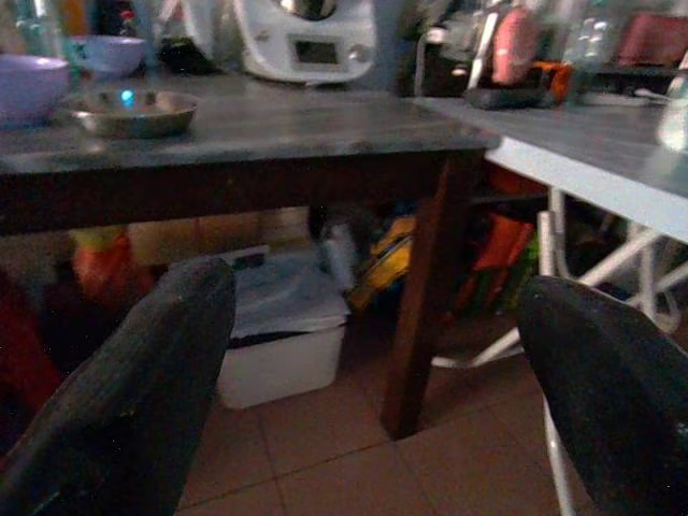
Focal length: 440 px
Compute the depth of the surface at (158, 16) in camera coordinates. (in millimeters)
Approx. 935 mm

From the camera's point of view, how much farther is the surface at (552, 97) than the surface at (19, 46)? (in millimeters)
Approx. 239 mm

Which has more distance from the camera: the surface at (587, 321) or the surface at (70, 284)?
The surface at (70, 284)

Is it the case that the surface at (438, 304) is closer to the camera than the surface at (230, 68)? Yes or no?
Yes

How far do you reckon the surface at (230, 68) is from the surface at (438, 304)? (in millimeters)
Approx. 714 mm

